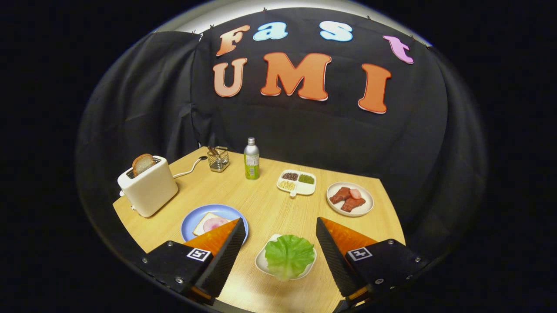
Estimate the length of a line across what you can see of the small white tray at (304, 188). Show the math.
Real size ≈ 16.1 cm
Edge pixels: (277, 180), (315, 187)
Size in the image = √((315 − 277)² + (187 − 180)²) = 39 px
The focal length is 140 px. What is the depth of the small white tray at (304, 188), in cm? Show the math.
Depth = focal length × real size ÷ size in the image = 140 × 16.1 ÷ 39 = 57.8 cm
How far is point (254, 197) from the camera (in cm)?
51.1
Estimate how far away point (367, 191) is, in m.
0.511
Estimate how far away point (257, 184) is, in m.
0.584
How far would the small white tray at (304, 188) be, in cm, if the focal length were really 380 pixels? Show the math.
Depth = focal length × real size ÷ size in the image = 380 × 16.1 ÷ 39 = 156.9 cm
